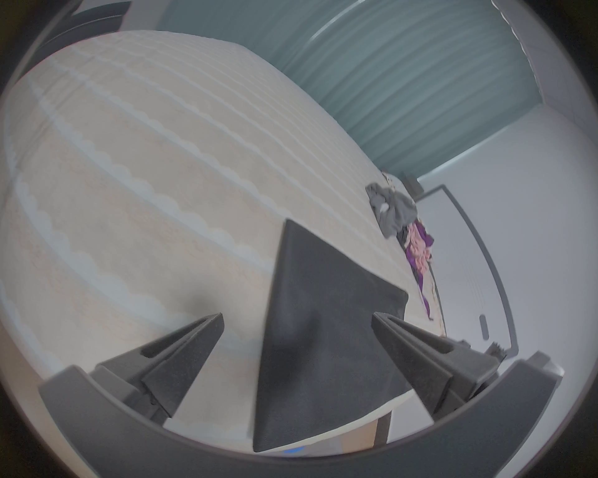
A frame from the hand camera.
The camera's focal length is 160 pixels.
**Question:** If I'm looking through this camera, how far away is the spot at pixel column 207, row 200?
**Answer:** About 0.141 metres.

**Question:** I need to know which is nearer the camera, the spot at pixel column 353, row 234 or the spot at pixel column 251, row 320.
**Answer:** It looks like the spot at pixel column 251, row 320 is nearer.

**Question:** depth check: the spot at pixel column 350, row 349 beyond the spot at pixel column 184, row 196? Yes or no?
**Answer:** Yes

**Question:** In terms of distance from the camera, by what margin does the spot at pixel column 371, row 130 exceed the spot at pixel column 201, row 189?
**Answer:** The spot at pixel column 371, row 130 is farther by 1.077 metres.

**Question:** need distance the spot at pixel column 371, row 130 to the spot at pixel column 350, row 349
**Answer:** About 1.655 metres, straight-line.

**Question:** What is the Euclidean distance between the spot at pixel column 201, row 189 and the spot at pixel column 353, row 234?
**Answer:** It's about 0.273 metres.

